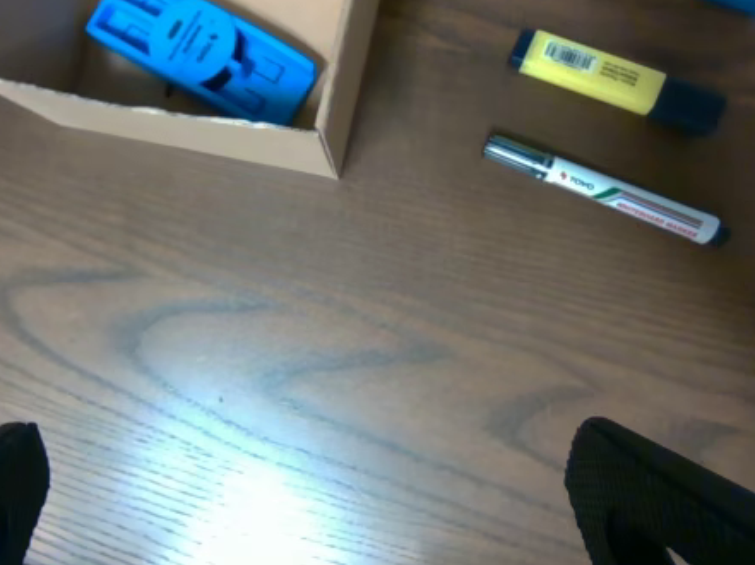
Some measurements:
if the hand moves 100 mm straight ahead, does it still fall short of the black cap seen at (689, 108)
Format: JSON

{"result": true}

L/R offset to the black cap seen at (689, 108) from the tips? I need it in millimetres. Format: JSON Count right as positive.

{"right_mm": 210}

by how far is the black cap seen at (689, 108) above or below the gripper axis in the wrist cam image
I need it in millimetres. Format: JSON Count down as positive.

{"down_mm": -21}

